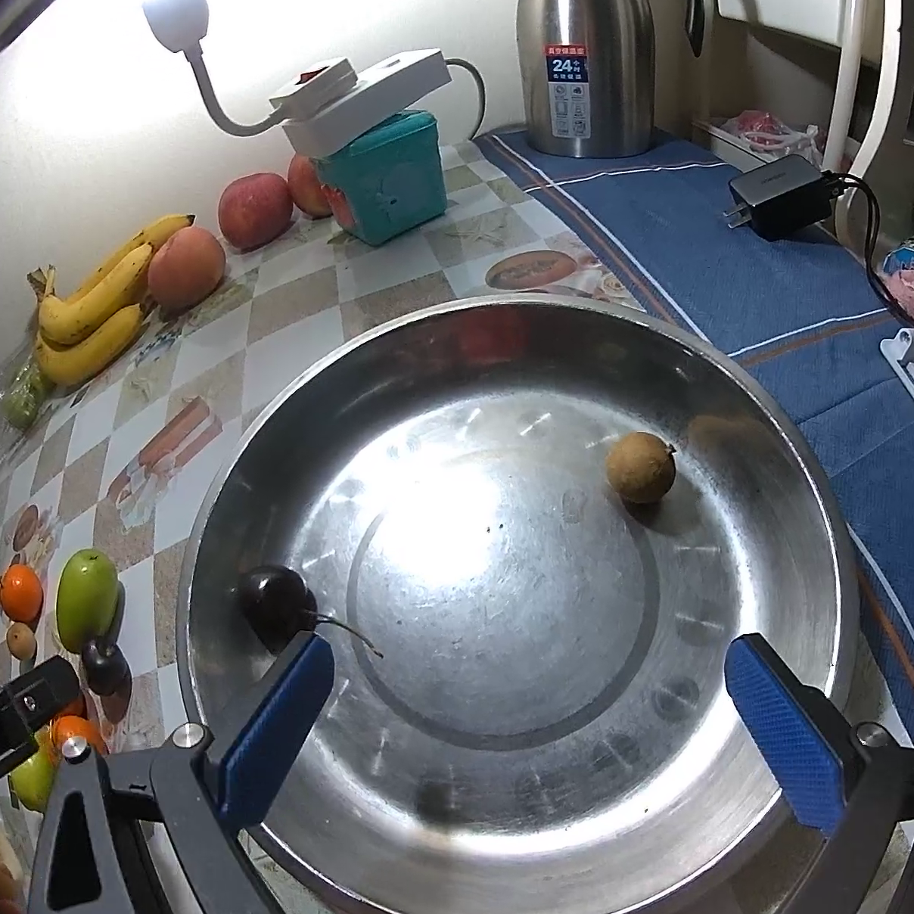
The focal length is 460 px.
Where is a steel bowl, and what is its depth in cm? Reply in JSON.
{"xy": [498, 306], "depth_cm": 18.6}
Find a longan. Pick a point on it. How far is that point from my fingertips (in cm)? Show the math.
Where the fingertips would meet: at (529, 631), depth ≈ 12.9 cm
Longan: at (641, 468), depth ≈ 15.4 cm
Ahead = object depth − fingertip depth = 15.4 − 12.9 = 2.5 cm
Right of the fingertips ≈ 3.8 cm
Down from the fingertips ≈ -4.8 cm
Straight-line distance = √(ahead² + right² + down²) = √(2.5² + 3.8² + (-4.8)²) = 6.6 cm
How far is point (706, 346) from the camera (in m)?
0.164
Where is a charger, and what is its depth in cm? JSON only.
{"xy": [781, 192], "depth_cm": 22.3}
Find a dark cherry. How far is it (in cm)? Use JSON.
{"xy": [272, 604], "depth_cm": 14.8}
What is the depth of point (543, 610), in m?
0.158
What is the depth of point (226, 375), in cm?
23.4
